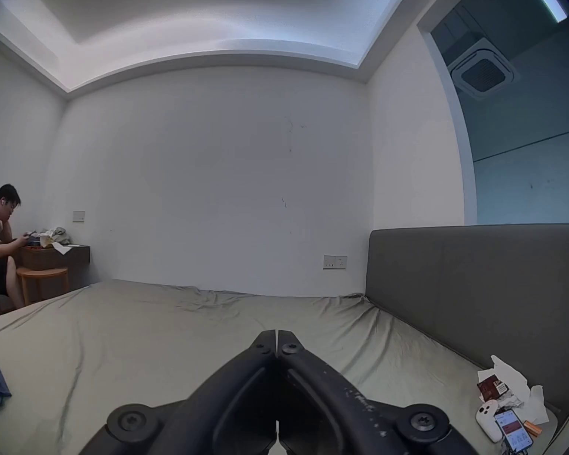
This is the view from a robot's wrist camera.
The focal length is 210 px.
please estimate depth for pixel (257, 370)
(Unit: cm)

6.7 centimetres

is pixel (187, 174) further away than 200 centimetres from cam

No

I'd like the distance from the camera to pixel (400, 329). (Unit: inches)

32.8 inches

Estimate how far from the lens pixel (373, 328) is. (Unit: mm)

875 millimetres

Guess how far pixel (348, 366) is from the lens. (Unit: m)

0.570 metres

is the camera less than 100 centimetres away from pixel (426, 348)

Yes

